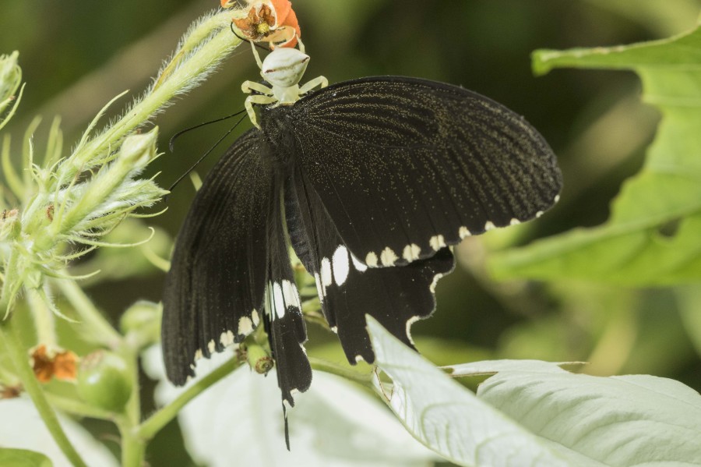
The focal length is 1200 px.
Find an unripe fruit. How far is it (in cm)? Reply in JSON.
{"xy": [104, 380], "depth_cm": 18.6}
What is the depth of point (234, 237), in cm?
19.6
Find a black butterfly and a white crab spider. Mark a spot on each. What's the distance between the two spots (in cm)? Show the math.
Black butterfly: pixel (346, 214), depth ≈ 19.4 cm
White crab spider: pixel (280, 79), depth ≈ 18.0 cm
Offset in the image plane ≈ 2.2 cm
Depth offset = 19.4 - 18.0 = 1.4 cm
Total distance = √(offset in the image plane² + depth offset²) = √(2.2² + 1.4²) = 2.6 cm
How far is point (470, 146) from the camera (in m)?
0.18
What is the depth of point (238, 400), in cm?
24.3
